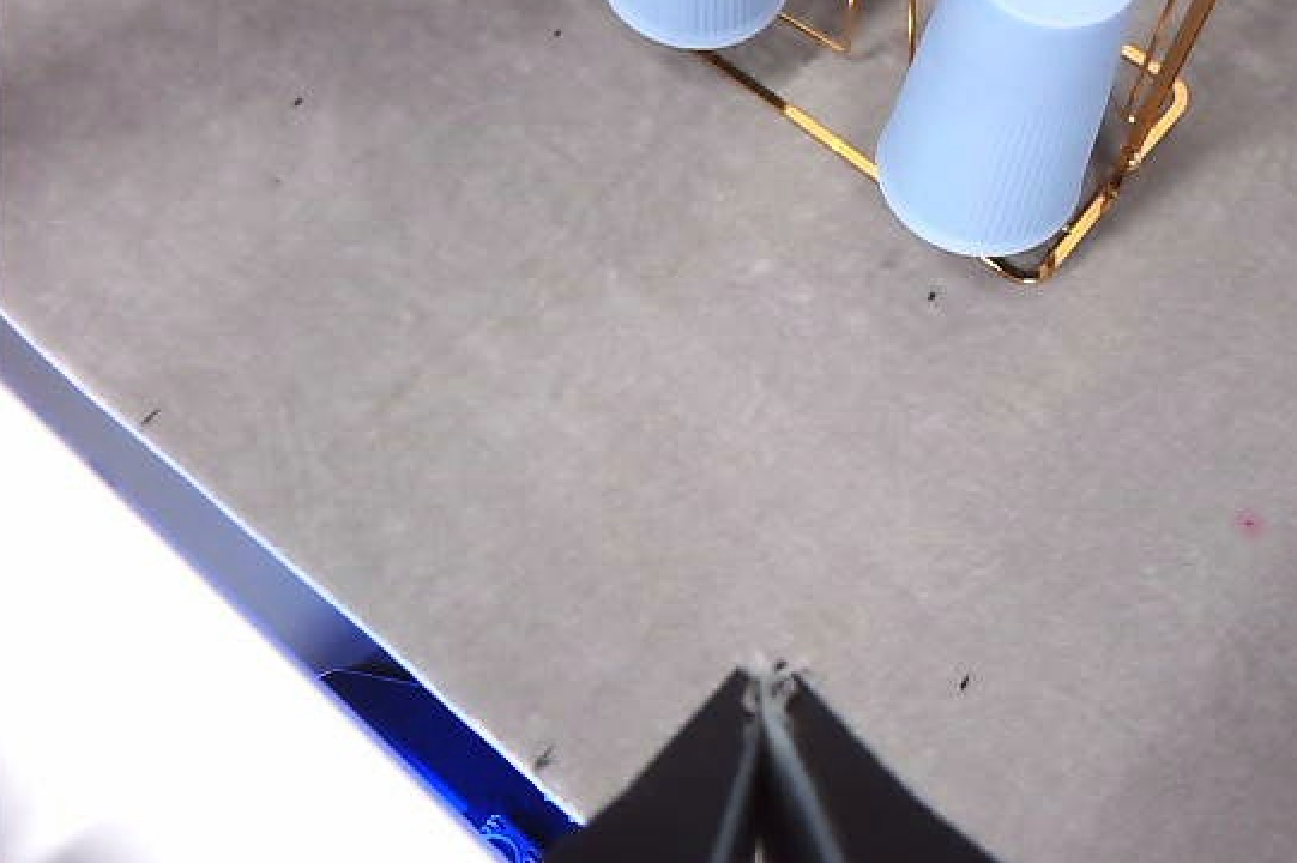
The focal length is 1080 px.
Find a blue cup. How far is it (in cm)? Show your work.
Location: (986, 140)
Edges: (918, 50), (1105, 104)
Span in the image = √((1105 − 918)² + (104 − 50)²) = 195 px
Actual span ≈ 6.6 cm
Depth = focal length × actual span / span in the image = 1080 × 6.6 / 195 = 36.6 cm
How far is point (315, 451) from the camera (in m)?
0.439
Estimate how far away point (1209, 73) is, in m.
0.493
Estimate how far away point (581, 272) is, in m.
0.464
